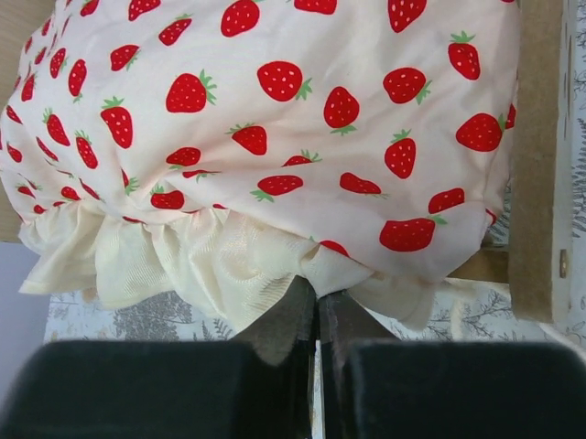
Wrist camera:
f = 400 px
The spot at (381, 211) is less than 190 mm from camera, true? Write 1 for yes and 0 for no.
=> 1
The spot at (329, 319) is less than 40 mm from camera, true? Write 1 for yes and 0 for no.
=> 0
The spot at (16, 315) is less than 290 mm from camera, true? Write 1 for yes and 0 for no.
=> 0
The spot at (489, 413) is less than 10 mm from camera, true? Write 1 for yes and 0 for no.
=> 0
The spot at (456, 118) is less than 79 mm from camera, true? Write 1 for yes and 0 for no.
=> 0
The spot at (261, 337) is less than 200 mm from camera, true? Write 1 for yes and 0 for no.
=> 1
